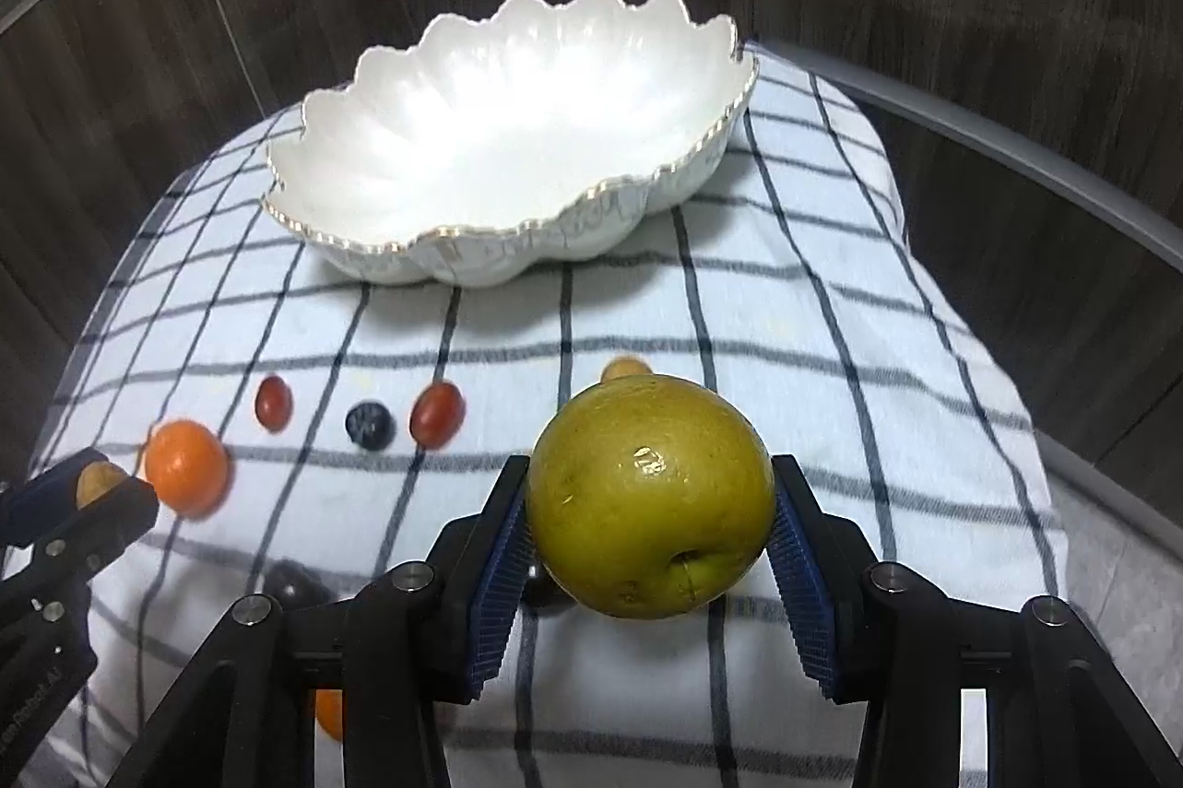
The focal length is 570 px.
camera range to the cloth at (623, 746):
13.7cm
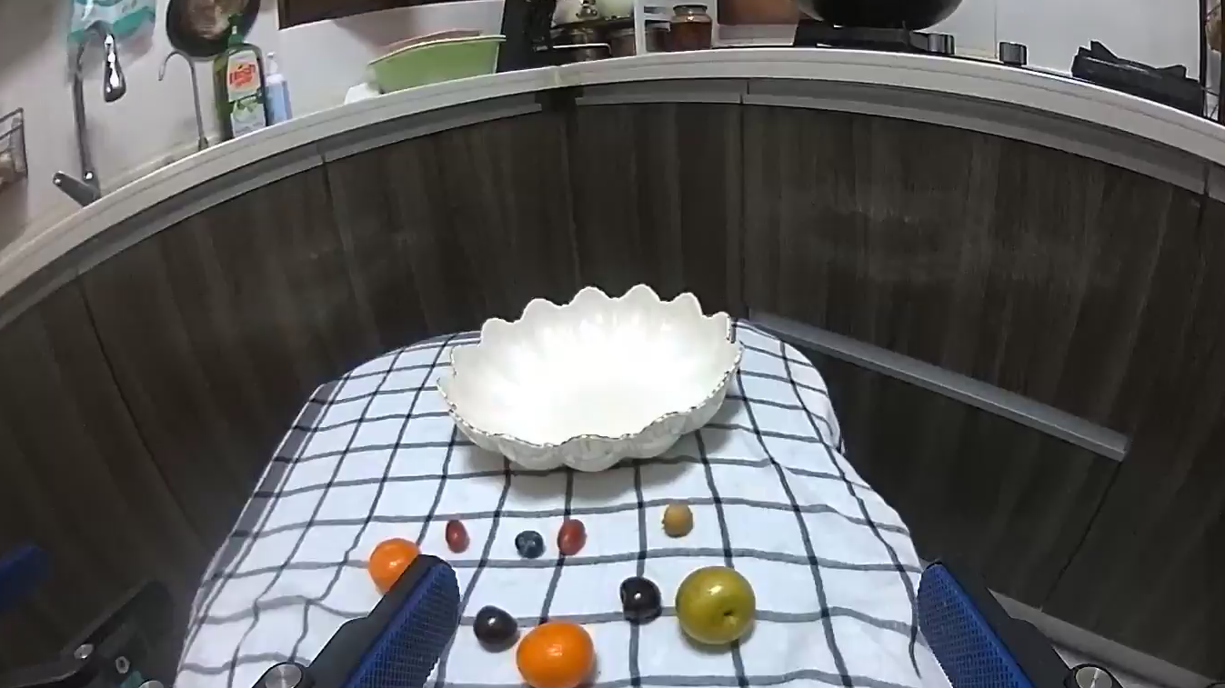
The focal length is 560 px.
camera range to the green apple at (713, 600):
30.7cm
